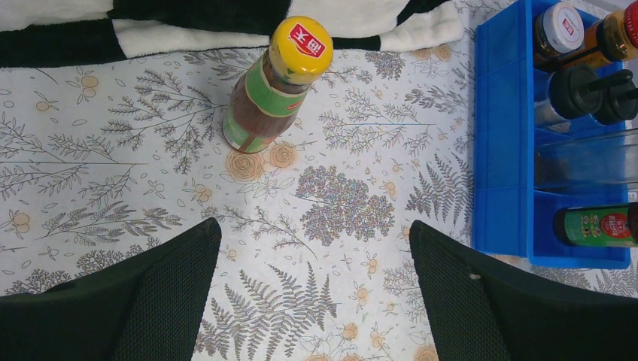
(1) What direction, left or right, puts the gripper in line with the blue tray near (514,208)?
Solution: right
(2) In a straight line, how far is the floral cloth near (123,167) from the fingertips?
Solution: about 9.2 inches
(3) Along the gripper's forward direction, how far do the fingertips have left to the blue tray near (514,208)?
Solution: about 5.6 inches
